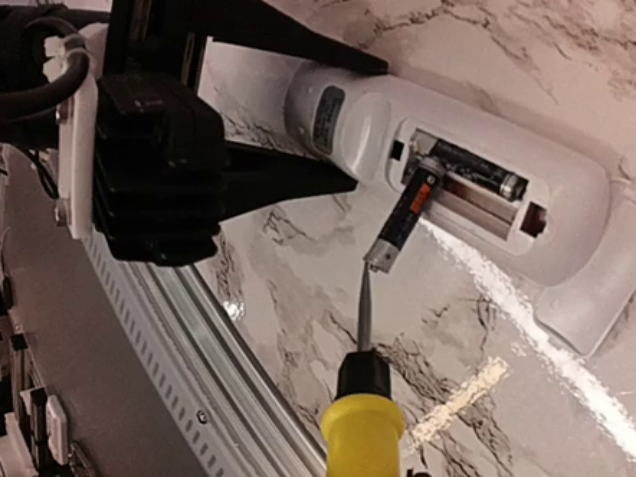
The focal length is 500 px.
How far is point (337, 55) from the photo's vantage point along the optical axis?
0.172 meters

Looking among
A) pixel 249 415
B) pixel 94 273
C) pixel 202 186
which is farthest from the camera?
pixel 94 273

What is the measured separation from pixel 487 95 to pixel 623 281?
82mm

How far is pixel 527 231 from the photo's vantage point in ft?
0.476

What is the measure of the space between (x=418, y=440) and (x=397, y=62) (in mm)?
163

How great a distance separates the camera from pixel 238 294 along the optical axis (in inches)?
11.14

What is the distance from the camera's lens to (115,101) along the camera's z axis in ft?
0.309

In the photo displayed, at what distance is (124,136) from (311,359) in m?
0.180

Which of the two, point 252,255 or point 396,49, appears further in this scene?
point 252,255

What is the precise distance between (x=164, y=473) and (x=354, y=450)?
378 mm

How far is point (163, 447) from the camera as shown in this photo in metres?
0.387

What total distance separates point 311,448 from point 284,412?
26 mm

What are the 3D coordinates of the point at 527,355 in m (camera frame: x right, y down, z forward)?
(0.077, 0.043, 0.169)

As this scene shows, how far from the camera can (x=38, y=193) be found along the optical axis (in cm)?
55.4

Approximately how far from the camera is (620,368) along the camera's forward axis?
144 mm

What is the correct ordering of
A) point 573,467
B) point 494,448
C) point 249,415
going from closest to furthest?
point 573,467, point 494,448, point 249,415

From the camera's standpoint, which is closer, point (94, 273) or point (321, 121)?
point (321, 121)

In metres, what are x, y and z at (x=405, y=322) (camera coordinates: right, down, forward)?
(0.037, 0.035, 0.206)

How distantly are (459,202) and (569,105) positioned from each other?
0.167ft

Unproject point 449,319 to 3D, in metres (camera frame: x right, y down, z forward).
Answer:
(0.052, 0.032, 0.190)

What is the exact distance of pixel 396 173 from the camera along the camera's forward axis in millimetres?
177

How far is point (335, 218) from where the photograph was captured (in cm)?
22.6

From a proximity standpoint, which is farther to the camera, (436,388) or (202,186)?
(436,388)
